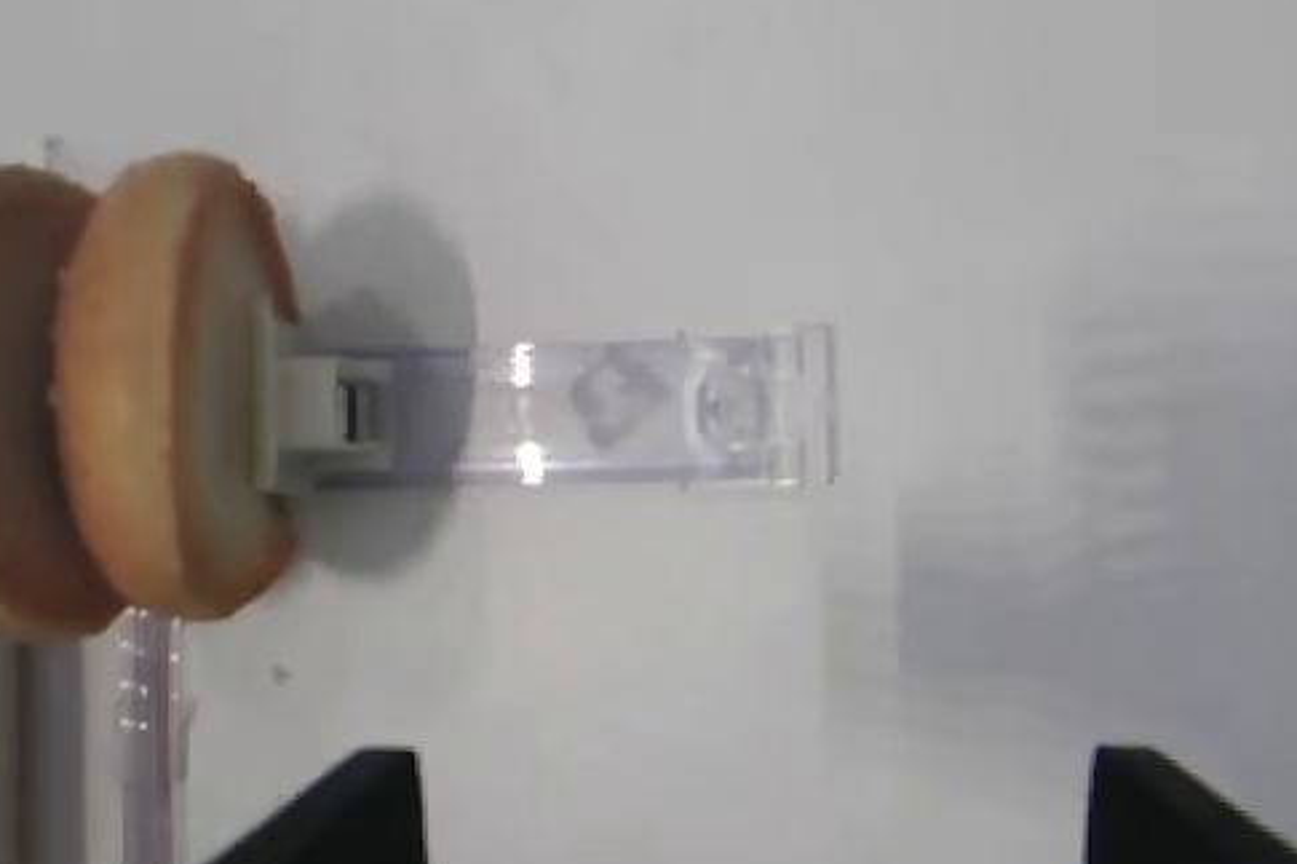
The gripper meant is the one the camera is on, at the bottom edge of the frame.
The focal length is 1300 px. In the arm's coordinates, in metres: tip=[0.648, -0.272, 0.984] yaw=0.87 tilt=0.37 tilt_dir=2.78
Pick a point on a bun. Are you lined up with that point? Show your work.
Bun: at (175, 263)
Spot straight below the gripper: (850, 643)
Offset right in the picture ≈ -0.117 m
Offset up in the picture ≈ 0.074 m
Picture right, in the arm's axes = (cos(yaw), sin(yaw)) = (cos(0.87), sin(0.87)) = (0.645, 0.764)
Picture up, in the arm's axes = (-sin(yaw), cos(yaw)) = (-0.764, 0.645)
Move = offset right × picture right + offset up × picture up = -0.117 × (0.645, 0.764) + 0.074 × (-0.764, 0.645) = (-0.132, -0.042) m
Goal = tip + move = (0.648, -0.272) + (-0.132, -0.042) = (0.516, -0.314) m
Length of the move = √((-0.132)² + (-0.042)²) = 0.139 m
Lined up (within 0.02 m)? 0.139 ≥ 0.02, so no
